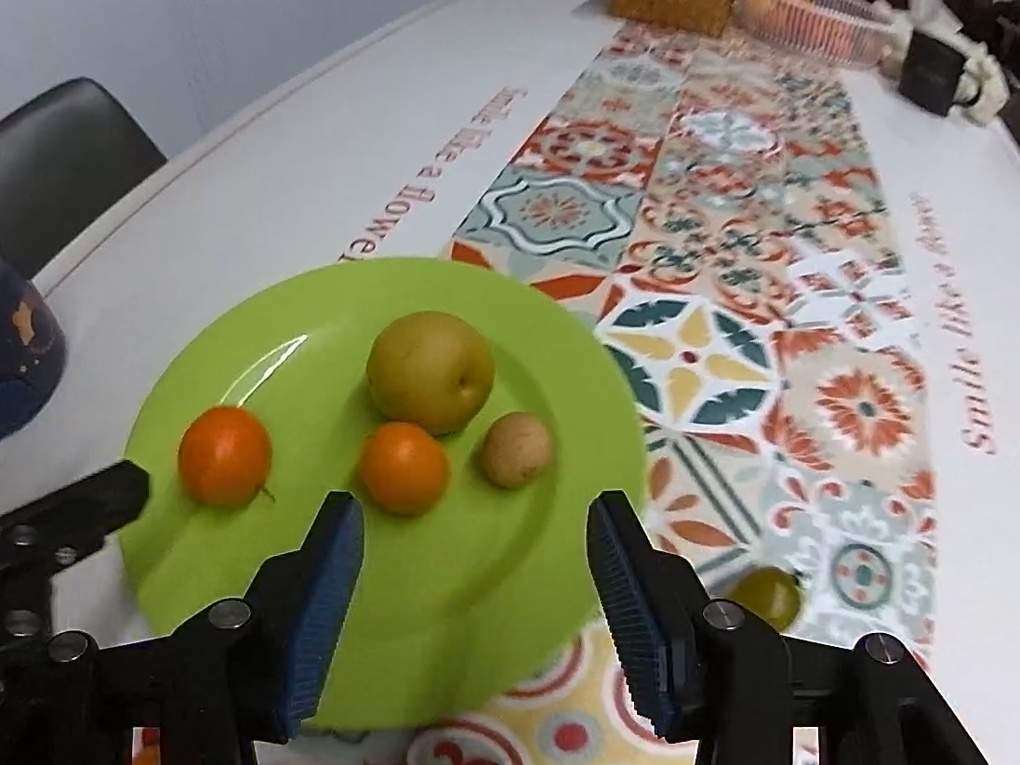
Query: Could a parallel gripper set to 0.8 inches close around the small orange located at (402, 468)? True or false?
Result: False.
Query: From where this photo was taken, how far away is the plate located at (469, 594) (inches)? Digits only.
Result: 7.5
